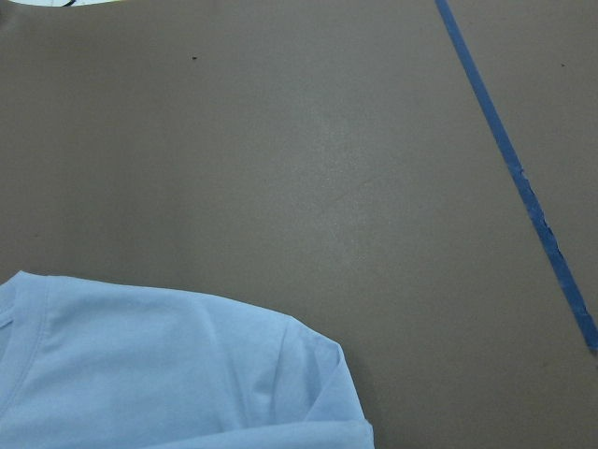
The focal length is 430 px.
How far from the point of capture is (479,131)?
31.9 cm

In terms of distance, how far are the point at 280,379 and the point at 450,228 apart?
0.476 feet

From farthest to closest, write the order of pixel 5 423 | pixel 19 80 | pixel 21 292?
pixel 19 80, pixel 21 292, pixel 5 423

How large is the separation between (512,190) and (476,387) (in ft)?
0.446

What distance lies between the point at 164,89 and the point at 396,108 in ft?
0.584

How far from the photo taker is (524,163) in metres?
0.308

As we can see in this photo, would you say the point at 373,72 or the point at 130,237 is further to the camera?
the point at 373,72

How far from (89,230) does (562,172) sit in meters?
0.326

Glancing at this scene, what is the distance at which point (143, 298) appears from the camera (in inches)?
10.31

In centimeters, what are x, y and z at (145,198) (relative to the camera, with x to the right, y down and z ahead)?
(-10.5, -1.6, 29.2)

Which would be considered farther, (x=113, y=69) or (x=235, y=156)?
(x=113, y=69)

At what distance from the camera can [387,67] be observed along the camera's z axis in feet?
1.132

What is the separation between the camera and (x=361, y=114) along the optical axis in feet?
1.065

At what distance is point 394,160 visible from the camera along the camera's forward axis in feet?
1.010

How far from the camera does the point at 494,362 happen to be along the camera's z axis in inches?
9.81

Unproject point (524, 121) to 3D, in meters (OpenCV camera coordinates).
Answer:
(0.168, -0.076, 0.323)

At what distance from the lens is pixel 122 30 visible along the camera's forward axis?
0.359 m

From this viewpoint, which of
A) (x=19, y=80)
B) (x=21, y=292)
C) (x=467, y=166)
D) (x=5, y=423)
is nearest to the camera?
(x=5, y=423)

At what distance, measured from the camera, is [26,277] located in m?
0.267

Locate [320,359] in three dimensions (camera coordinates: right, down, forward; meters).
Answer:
(0.012, 0.077, 0.245)

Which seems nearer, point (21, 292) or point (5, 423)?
point (5, 423)

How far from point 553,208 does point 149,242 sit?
27.0cm

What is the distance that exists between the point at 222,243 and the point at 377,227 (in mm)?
102
